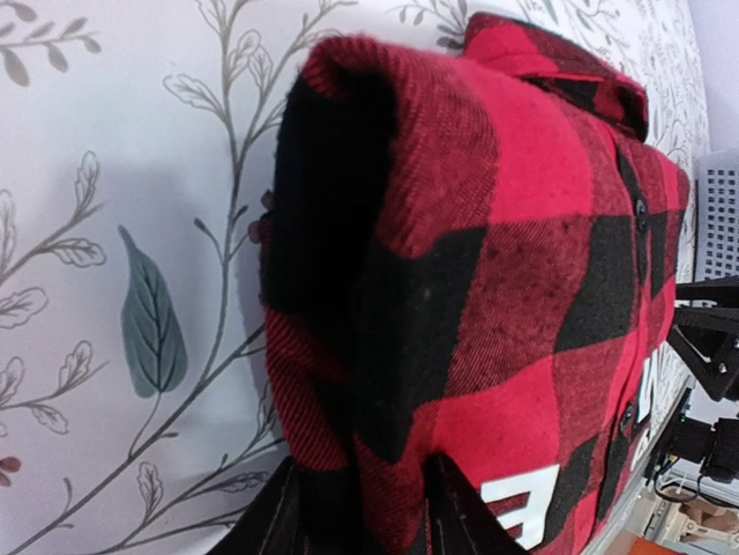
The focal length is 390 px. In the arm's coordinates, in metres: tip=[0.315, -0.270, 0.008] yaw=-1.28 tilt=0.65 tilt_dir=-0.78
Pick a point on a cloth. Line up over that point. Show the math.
Cloth: pixel (473, 222)
Where the gripper would land: (367, 471)
Gap right in the picture ≈ 0.002 m
Gap up in the picture ≈ 0.063 m
Picture right, in the arm's axes = (cos(yaw), sin(yaw)) = (cos(-1.28), sin(-1.28)) = (0.287, -0.958)
Picture up, in the arm's axes = (-sin(yaw), cos(yaw)) = (0.958, 0.287)
Move = gap right × picture right + gap up × picture up = 0.002 × (0.287, -0.958) + 0.063 × (0.958, 0.287) = (0.061, 0.016) m
New position = tip + move = (0.315, -0.270) + (0.061, 0.016) = (0.376, -0.254) m
Distance to move = √(0.061² + 0.016²) = 0.063 m
Lined up already (within 0.02 m)? 0.063 ≥ 0.02, so no
